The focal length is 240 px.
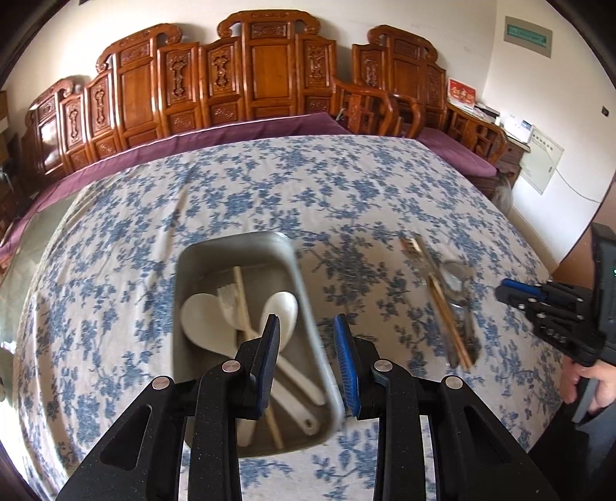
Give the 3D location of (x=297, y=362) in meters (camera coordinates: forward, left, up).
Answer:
(0.214, 0.010, -0.096)

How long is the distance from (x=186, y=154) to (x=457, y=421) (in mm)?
658

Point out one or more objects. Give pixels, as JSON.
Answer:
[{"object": "grey bin", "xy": [308, 308]}]

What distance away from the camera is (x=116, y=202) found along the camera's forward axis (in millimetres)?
374

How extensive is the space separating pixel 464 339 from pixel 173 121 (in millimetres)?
1359

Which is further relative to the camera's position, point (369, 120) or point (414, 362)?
point (369, 120)

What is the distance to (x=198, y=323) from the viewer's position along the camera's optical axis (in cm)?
20.3

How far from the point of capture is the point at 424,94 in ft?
3.584

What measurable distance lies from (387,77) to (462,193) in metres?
1.066

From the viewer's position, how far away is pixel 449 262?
0.313m

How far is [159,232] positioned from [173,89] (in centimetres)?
103.1

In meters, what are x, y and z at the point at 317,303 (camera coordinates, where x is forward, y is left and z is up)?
(0.261, -0.011, -0.045)

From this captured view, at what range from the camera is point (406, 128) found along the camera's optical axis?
0.822 metres

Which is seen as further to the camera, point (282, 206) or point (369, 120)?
point (369, 120)

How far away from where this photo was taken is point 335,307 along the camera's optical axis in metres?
0.258

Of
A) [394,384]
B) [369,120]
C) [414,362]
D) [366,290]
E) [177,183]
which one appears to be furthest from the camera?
[369,120]

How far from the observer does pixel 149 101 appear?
0.784 metres

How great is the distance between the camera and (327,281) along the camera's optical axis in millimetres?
280
